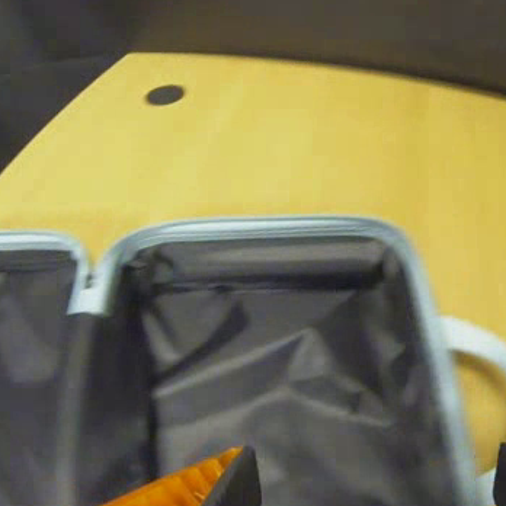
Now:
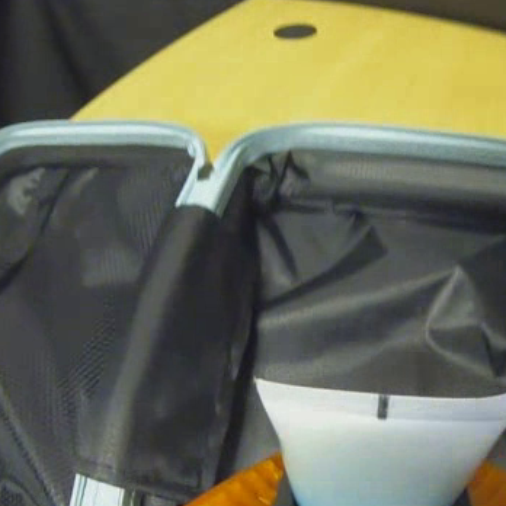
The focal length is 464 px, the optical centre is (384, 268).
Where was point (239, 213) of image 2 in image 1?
[125, 305]
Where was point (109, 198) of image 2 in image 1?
[18, 299]
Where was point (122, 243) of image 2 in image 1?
[37, 339]
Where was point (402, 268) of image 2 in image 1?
[263, 334]
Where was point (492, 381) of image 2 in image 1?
[347, 419]
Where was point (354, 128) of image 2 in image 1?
[204, 221]
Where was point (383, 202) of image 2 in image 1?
[243, 279]
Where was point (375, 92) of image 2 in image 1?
[238, 155]
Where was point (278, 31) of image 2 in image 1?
[150, 95]
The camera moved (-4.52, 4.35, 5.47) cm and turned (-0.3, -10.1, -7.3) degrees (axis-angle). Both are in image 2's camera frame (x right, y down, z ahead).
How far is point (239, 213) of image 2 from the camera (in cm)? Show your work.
In image 1: (125, 305)
Lens distortion: too large to triangulate
Depth: about 24.8 cm
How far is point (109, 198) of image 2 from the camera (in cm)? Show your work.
In image 1: (18, 299)
Lens distortion: too large to triangulate
Depth: about 25.5 cm
